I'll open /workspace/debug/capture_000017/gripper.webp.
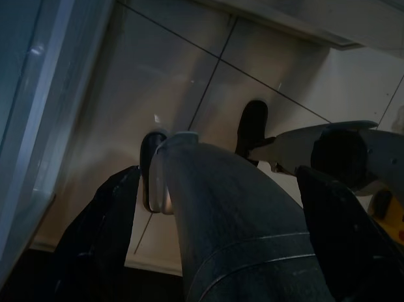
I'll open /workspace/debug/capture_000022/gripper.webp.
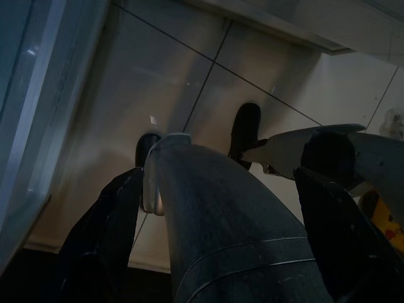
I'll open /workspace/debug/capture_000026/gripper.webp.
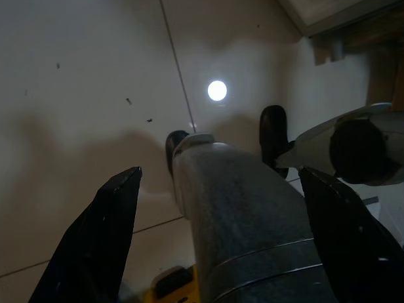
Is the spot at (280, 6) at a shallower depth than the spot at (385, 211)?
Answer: Yes.
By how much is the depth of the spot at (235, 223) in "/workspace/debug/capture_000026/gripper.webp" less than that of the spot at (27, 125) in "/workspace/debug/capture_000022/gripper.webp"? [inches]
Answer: 6.1 in.
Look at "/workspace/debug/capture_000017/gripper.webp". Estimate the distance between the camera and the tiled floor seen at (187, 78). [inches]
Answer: 23.8 in.
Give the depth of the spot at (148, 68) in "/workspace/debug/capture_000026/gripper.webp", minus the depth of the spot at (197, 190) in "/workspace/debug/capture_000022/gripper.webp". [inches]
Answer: 16.2 in.
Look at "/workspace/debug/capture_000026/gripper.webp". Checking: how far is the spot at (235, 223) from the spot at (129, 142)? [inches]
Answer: 19.5 in.
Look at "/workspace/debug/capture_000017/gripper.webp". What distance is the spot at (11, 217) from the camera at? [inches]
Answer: 11.7 in.
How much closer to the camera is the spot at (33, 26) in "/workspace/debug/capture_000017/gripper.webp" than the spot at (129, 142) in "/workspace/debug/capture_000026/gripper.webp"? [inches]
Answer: 12.3 in.
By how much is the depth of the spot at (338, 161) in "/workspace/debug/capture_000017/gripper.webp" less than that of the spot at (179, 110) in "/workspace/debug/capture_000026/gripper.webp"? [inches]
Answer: 10.5 in.
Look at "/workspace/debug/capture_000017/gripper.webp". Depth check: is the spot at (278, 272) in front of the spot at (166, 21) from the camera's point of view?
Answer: Yes.
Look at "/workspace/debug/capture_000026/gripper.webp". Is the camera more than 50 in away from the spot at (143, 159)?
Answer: No.
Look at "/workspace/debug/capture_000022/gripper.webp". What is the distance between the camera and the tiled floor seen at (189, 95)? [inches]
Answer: 24.0 in.
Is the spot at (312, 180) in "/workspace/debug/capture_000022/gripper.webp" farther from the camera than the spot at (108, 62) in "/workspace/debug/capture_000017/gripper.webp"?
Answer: No.
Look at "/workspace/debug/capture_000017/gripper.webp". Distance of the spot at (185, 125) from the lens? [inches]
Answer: 24.5 in.
